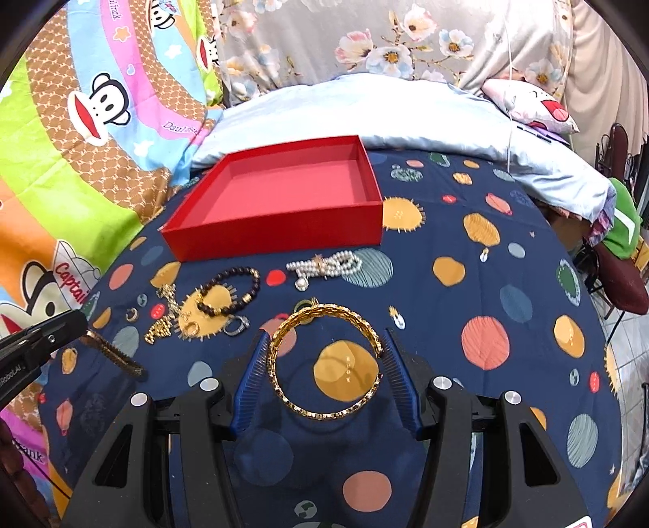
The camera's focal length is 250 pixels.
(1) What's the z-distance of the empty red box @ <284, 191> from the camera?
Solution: roughly 358 mm
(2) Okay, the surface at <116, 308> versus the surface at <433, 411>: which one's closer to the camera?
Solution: the surface at <433, 411>
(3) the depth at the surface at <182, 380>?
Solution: roughly 174 mm
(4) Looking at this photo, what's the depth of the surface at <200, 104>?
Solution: roughly 607 mm
